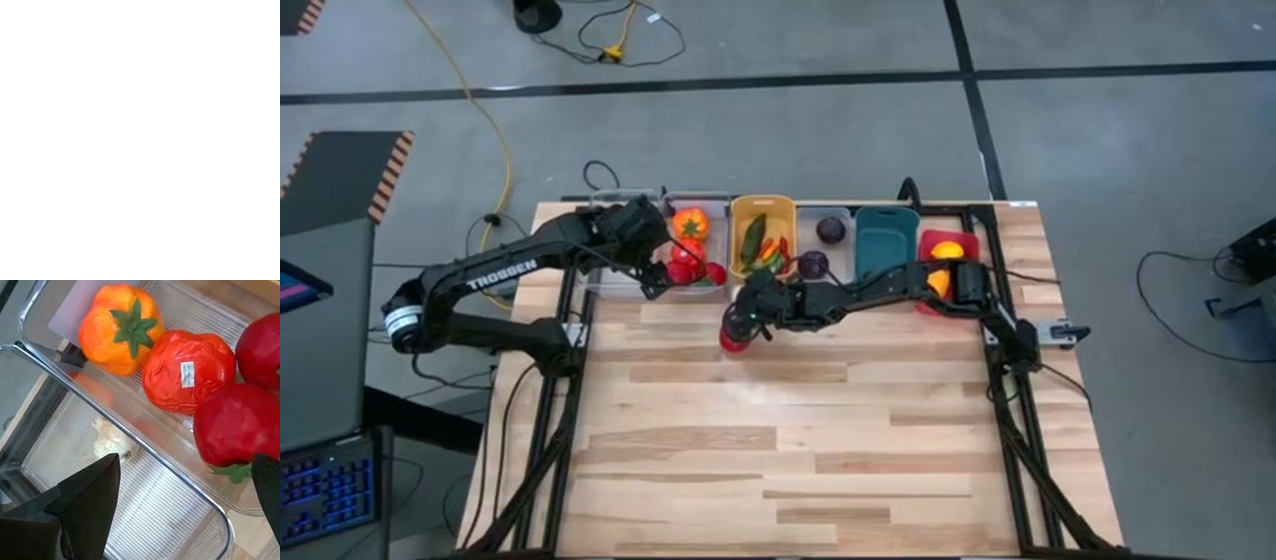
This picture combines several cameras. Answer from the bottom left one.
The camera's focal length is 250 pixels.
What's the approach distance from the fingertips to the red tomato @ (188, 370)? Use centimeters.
10.3 centimetres.

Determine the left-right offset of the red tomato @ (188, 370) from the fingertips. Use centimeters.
0.9 centimetres to the right.

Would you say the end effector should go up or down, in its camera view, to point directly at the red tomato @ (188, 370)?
Up.

